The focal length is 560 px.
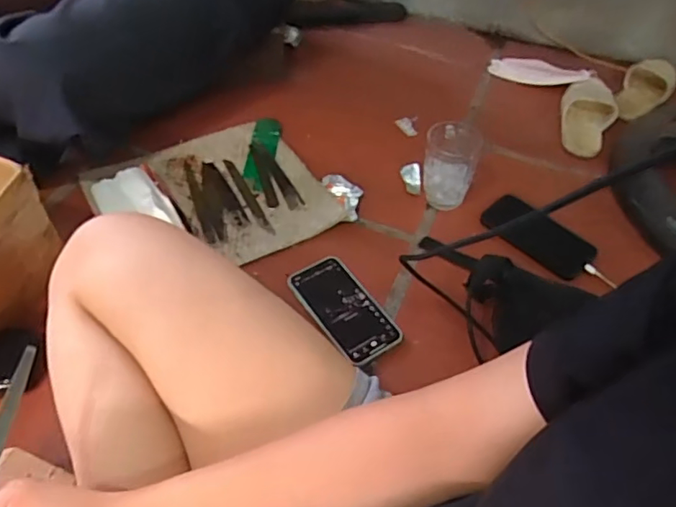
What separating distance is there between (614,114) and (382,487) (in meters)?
0.94

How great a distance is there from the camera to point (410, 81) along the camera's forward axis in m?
1.17

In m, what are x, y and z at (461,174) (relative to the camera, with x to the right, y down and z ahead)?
(0.179, -0.115, 0.802)

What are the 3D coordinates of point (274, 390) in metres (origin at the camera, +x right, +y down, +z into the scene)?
(-0.052, 0.114, 0.465)

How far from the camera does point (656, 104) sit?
3.587 feet

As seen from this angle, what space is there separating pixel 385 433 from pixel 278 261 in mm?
424

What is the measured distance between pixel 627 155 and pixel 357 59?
1.871 ft

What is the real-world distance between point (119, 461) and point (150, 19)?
0.62 m

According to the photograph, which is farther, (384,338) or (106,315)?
(384,338)

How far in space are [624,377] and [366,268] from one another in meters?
0.55

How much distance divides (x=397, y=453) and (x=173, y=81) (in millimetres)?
712

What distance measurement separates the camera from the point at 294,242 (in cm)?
79.5

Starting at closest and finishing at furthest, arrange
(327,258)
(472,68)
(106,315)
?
(106,315), (327,258), (472,68)

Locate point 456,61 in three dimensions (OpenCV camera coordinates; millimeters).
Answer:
(259, -421, 1208)

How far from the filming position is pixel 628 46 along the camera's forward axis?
1.21 m

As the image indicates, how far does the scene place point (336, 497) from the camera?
0.37 metres

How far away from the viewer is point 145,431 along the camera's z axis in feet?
1.52

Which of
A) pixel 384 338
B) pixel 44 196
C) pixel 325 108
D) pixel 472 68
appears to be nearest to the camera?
pixel 384 338

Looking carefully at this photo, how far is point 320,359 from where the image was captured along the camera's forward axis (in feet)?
1.62

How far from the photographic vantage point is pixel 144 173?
0.83m

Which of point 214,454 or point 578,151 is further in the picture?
point 578,151

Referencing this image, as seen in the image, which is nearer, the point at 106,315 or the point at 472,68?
the point at 106,315

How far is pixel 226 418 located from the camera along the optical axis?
45.1cm
